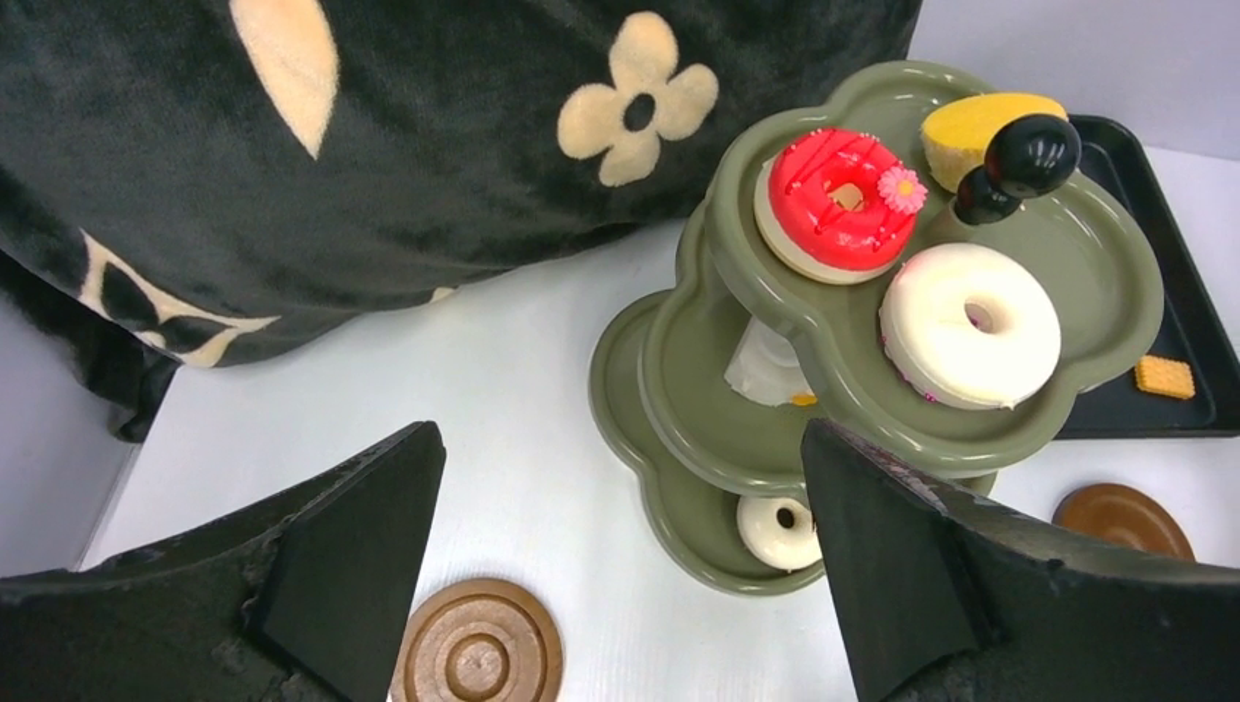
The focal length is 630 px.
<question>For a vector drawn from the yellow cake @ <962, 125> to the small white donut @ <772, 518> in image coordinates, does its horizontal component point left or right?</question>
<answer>left</answer>
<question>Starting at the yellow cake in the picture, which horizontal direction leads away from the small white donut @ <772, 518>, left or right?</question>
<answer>right</answer>
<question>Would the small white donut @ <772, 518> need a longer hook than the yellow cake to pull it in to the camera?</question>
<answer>yes</answer>
